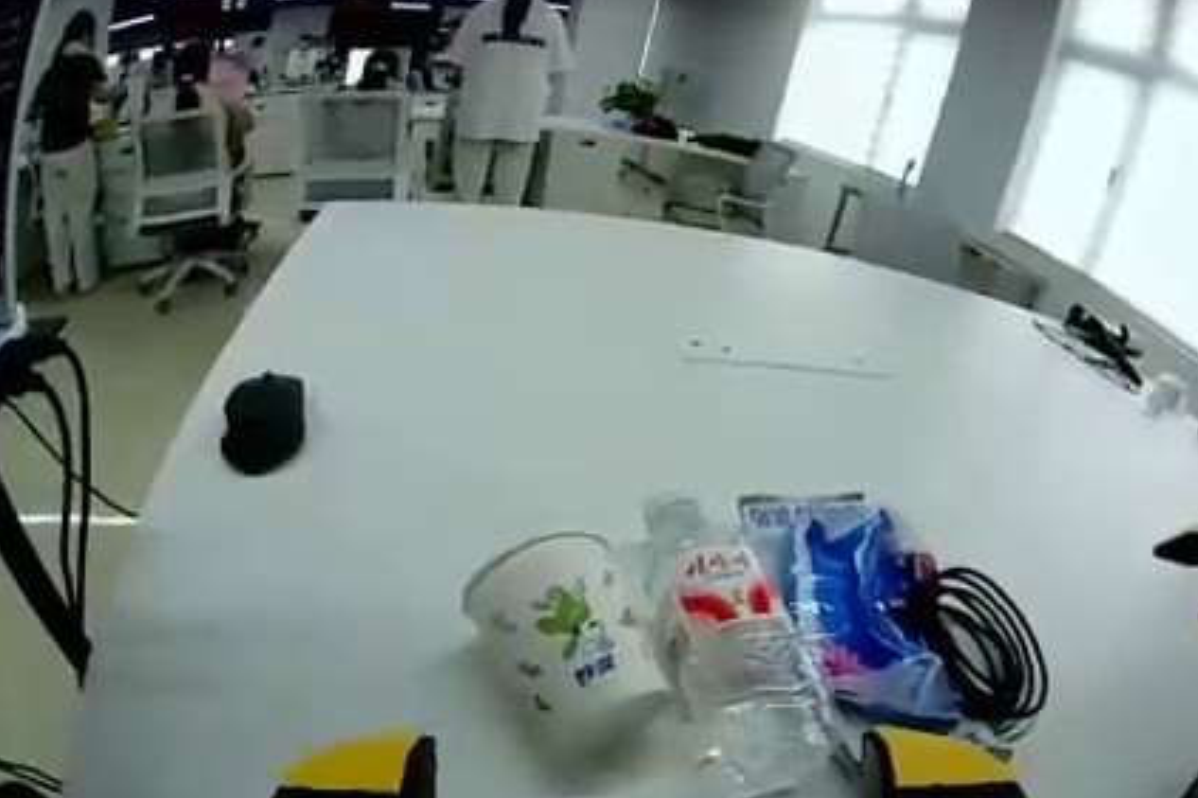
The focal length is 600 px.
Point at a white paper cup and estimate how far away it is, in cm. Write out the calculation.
Position in the image: (552, 609)
Edge pixels: (522, 547), (617, 738)
Size in pixels = sqrt((617 - 522)^2 + (738 - 547)^2) = 213 px
True size ≈ 8.8 cm
Depth = focal length * true size / size in pixels = 600 * 8.8 / 213 = 24.8 cm
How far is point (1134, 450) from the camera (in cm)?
79.6
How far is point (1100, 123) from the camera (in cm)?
181.6
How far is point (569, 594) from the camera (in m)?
0.239
